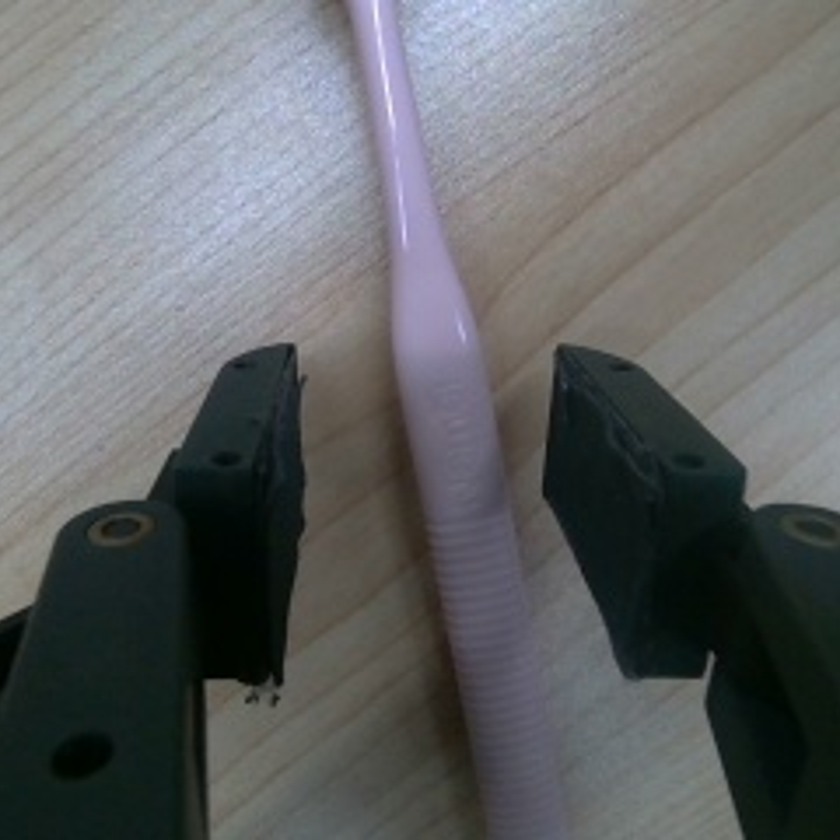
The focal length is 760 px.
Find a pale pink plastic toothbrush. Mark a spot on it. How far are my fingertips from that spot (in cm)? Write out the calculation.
Where the fingertips would meet: at (445, 433), depth ≈ 11.2 cm
Pale pink plastic toothbrush: at (435, 341), depth ≈ 10.9 cm
Forward = object depth − fingertip depth = 10.9 − 11.2 = -0.3 cm
Right of the fingertips ≈ -0.2 cm
Down from the fingertips ≈ -1.3 cm
Straight-line distance = √(forward² + right² + down²) = √((-0.3)² + (-0.2)² + (-1.3)²) = 1.3 cm
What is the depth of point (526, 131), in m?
0.112
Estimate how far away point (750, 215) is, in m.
0.115
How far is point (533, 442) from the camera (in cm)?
11.9
